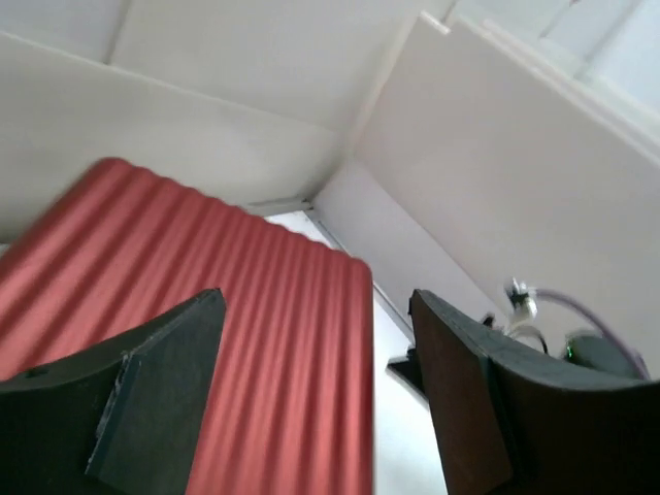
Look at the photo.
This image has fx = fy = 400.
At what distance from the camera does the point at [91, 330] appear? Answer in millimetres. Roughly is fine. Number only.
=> 339
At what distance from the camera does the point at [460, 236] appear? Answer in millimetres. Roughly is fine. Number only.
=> 871
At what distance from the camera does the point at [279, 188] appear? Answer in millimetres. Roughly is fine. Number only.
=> 991
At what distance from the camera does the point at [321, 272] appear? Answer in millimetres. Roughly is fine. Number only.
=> 527
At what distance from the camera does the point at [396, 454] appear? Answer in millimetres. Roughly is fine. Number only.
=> 668
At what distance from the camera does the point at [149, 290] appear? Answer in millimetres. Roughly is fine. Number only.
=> 391
